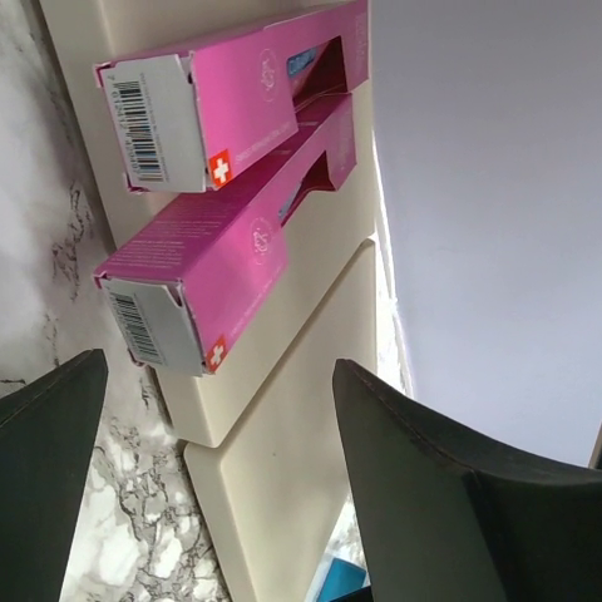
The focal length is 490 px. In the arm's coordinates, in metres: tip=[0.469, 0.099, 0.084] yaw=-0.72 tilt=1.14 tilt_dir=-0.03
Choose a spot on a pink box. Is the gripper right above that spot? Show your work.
Pink box: pixel (201, 107)
Going straight down, the gripper lands at: (69, 335)
Gap right in the image ≈ -0.005 m (measured in the arm's xy plane; from this camera angle, the point appears right of the landing spot)
Gap up in the image ≈ 0.074 m
Image right, in the arm's axes = (cos(yaw), sin(yaw)) = (cos(-0.72), sin(-0.72)) = (0.752, -0.659)
Image up, in the arm's axes = (-sin(yaw), cos(yaw)) = (0.659, 0.752)
Move = gap right * image right + gap up * image up = -0.005 * (0.752, -0.659) + 0.074 * (0.659, 0.752) = (0.045, 0.059) m
Target = tip + move = (0.469, 0.099) + (0.045, 0.059) = (0.514, 0.158) m
Distance to move = sqrt(0.045^2 + 0.059^2) = 0.074 m
Lined up (within 0.02 m)? 0.074 >= 0.02, so no
